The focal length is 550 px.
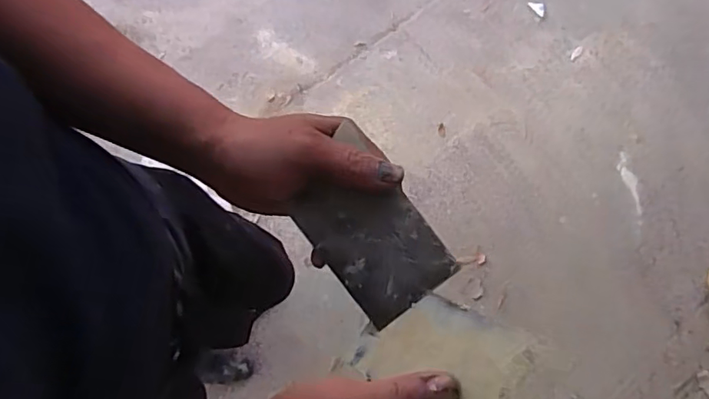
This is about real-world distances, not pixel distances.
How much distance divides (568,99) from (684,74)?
0.37m

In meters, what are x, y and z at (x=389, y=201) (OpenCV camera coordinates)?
(0.024, 0.002, 0.388)

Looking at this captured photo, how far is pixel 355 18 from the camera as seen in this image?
5.669ft

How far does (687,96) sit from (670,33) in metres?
0.21

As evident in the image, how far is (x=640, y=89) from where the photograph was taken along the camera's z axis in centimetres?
165.8

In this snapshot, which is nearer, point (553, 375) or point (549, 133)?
point (553, 375)

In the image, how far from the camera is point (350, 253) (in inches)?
15.34

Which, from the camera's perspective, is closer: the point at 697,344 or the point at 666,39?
the point at 697,344

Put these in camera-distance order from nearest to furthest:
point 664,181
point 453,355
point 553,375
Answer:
point 453,355 < point 553,375 < point 664,181

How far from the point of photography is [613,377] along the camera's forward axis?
4.741 ft

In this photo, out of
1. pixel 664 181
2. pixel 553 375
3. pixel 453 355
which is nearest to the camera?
pixel 453 355

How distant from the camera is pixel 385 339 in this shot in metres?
0.38

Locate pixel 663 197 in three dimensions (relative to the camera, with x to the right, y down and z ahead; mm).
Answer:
(900, -6, 1587)

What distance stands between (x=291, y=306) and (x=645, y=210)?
1.05 meters

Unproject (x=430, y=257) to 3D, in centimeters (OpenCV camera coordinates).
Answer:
(5.4, 4.1, 39.1)

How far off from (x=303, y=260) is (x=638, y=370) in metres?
0.95

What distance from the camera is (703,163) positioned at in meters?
1.61

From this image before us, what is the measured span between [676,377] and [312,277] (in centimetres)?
101.2

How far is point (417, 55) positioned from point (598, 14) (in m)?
0.59

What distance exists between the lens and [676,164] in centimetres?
160.8

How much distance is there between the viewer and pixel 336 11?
1.73 metres

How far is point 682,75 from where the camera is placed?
5.454 feet
